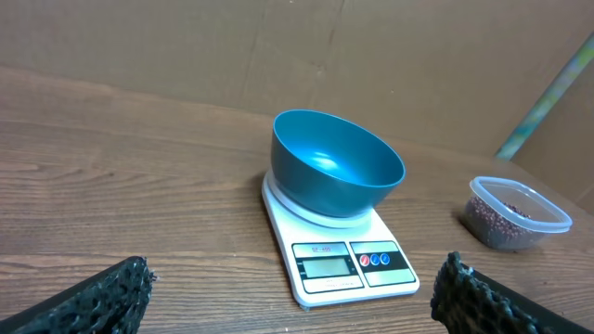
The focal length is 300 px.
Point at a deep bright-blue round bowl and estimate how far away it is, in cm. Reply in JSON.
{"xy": [320, 147], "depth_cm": 43.9}
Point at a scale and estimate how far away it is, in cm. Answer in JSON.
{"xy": [347, 263], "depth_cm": 31.8}
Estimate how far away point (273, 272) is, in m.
0.302
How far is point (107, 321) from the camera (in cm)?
7.9
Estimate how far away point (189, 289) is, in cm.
25.8
